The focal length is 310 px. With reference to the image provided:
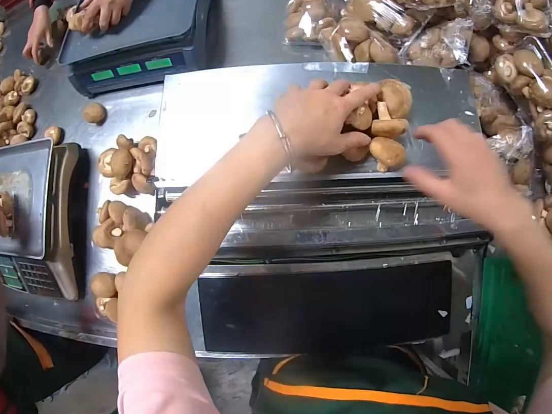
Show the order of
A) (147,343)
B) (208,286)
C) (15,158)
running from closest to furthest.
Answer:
(147,343)
(208,286)
(15,158)

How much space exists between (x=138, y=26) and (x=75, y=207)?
417mm

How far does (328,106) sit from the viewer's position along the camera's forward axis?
31.5cm

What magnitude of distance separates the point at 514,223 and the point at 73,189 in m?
0.779

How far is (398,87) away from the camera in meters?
0.371

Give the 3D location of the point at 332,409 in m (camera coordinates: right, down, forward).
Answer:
(0.048, 0.183, 0.234)

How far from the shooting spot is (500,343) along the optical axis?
1.403 feet

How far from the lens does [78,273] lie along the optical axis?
602mm

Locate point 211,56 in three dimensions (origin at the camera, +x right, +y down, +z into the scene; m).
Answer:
(-0.154, -0.348, 0.656)

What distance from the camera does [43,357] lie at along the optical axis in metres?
0.572

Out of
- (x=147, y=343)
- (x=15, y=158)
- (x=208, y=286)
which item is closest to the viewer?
(x=147, y=343)

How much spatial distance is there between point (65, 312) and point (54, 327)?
5.6 centimetres

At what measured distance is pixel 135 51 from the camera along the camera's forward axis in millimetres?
549

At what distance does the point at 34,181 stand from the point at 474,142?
30.52 inches

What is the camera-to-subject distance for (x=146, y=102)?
25.17 inches

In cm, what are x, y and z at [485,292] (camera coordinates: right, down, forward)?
(41.7, 17.7, 50.6)

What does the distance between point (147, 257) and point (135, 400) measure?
122mm

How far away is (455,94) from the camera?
1.357ft

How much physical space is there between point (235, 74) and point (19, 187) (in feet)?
1.852

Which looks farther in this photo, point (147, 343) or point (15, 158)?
point (15, 158)

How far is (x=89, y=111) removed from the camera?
0.613m
